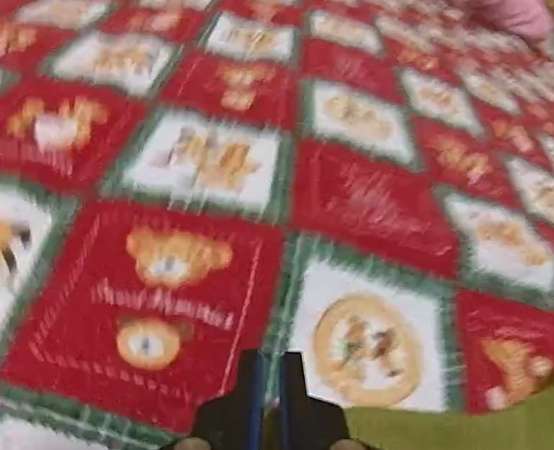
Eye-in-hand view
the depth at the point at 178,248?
roughly 17.7 cm

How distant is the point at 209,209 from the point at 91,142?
roughly 7.6 cm

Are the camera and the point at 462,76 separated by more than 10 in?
yes

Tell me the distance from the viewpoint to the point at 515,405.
roughly 16.4 cm

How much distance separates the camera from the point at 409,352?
roughly 17.3 cm

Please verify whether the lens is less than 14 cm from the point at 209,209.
no

